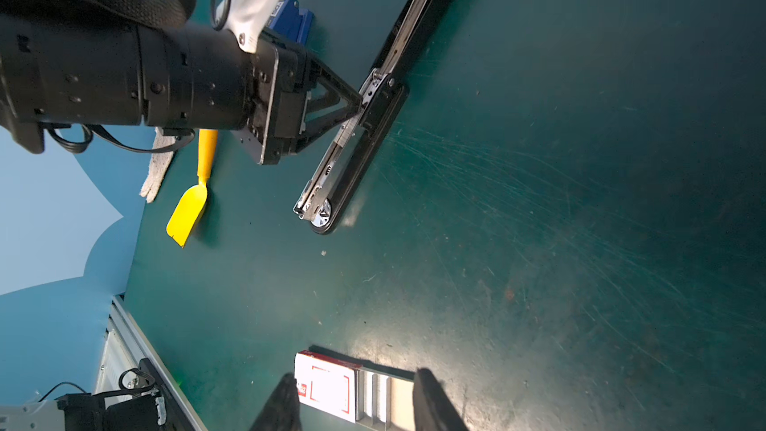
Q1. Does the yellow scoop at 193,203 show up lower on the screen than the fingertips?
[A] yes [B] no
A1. B

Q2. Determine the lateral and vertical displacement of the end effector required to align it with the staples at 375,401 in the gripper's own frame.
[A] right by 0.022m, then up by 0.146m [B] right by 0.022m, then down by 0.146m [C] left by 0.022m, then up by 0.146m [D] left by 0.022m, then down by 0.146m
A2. B

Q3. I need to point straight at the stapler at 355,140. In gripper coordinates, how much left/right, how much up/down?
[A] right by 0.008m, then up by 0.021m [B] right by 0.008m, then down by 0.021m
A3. A

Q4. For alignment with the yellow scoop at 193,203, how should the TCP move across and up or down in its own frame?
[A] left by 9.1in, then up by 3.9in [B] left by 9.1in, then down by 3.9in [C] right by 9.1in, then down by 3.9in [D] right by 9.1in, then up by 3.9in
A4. B

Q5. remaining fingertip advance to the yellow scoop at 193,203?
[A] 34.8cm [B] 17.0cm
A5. A

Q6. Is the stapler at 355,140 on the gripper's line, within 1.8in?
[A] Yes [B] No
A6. A

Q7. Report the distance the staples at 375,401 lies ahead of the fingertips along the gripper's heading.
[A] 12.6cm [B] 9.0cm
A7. B

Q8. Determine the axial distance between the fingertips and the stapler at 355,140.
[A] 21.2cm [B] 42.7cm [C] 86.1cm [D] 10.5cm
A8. A

